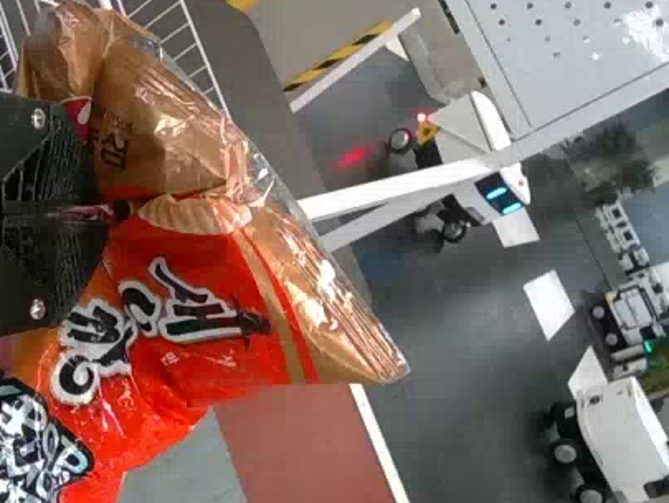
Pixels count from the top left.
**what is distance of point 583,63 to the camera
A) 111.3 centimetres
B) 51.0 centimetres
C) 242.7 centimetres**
B

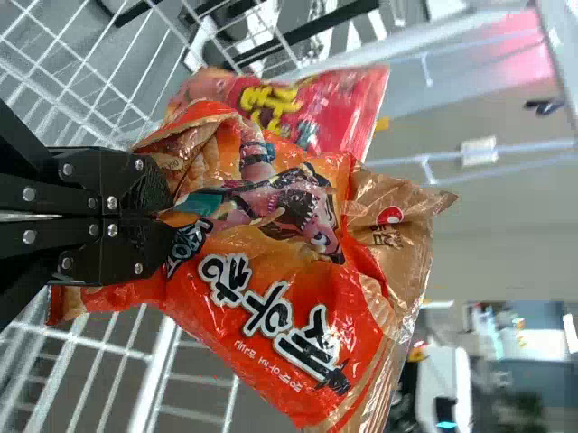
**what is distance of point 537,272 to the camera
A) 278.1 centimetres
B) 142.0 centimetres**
B

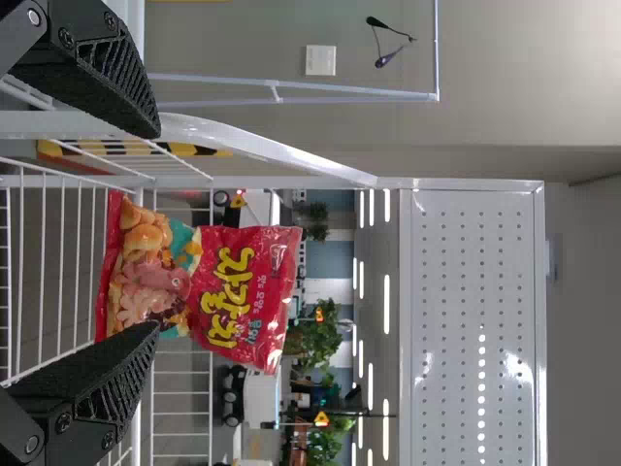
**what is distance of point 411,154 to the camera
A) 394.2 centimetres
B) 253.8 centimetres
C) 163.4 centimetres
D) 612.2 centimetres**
C

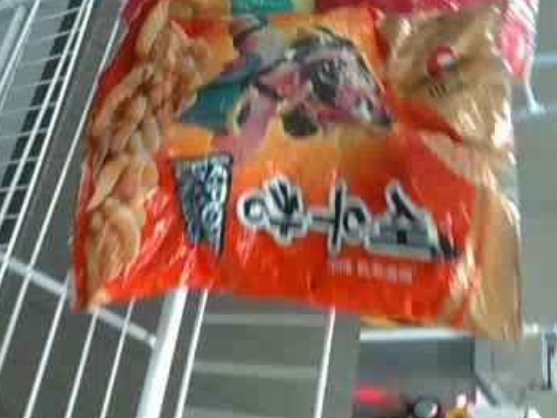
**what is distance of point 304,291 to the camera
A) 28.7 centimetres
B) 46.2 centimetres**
A

